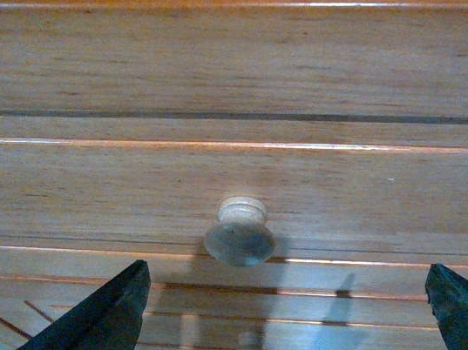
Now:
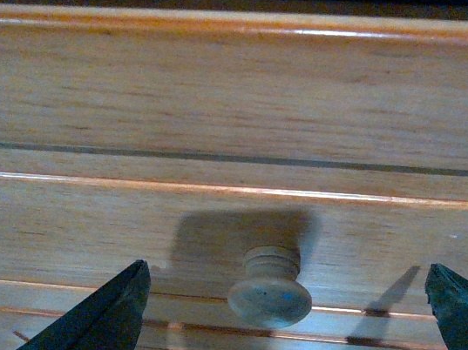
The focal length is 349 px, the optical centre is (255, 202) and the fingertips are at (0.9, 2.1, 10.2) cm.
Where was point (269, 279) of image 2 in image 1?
[237, 221]
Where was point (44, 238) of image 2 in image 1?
[47, 199]
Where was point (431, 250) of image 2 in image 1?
[376, 194]
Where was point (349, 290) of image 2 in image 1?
[314, 238]
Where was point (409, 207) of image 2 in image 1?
[348, 153]
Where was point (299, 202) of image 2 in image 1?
[256, 152]
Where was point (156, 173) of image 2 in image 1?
[137, 132]
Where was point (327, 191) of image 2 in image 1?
[277, 141]
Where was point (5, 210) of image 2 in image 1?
[12, 174]
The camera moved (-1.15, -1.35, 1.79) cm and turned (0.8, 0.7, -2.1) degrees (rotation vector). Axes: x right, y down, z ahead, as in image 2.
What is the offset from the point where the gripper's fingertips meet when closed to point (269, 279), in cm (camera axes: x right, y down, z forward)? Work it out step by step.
Match in image 1: (237, 221)
Lens distortion: small
With the camera's turn undone = (237, 221) rotated by (-0.8, -0.7, 2.1) degrees = (232, 225)
Shift in y = 225 − 279 = -54 px
Pixels from centre = 225 − 202 = 23 px
Depth = (focal length × move down − pixels from centre × move ahead) / shift = (349 × (-1.35) − 23 × 1.79) / (-54) = (-471.15 − 41.17) / (-54) = -512.32 / (-54) = 9.5 cm
Right of the camera = (x − centre x) × depth / focal length = (269 − 255) × 9.5 / 349 = 0.4 cm
Down from the camera = (y − centre y) × depth / focal length = (279 − 202) × 9.5 / 349 = 2.1 cm
Offset = (right, down, depth) − fingertips = (0.4, 2.1, 9.5) − (0.9, 2.1, 10.2) = (-0.5, 0.0, -0.7) cm
Is that point where the fingertips would close? yes
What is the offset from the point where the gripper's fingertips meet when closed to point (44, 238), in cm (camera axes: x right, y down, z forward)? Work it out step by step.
Match in image 1: (47, 199)
Lens distortion: small
With the camera's turn undone = (47, 199) rotated by (-0.8, -0.7, 2.1) degrees = (41, 196)
Shift in y = 196 − 238 = -42 px
Pixels from centre = 196 − 202 = -6 px
Depth = (focal length × move down − pixels from centre × move ahead) / shift = (349 × (-1.35) − (-6) × 1.79) / (-42) = (-471.15 − (-10.74)) / (-42) = -460.41 / (-42) = 11.0 cm
Right of the camera = (x − centre x) × depth / focal length = (44 − 255) × 11.0 / 349 = -6.7 cm
Down from the camera = (y − centre y) × depth / focal length = (238 − 202) × 11.0 / 349 = 1.1 cm
Offset = (right, down, depth) − fingertips = (-6.7, 1.1, 11.0) − (0.9, 2.1, 10.2) = (-7.6, -1.0, 0.8) cm
Is that point where the fingertips would close? no
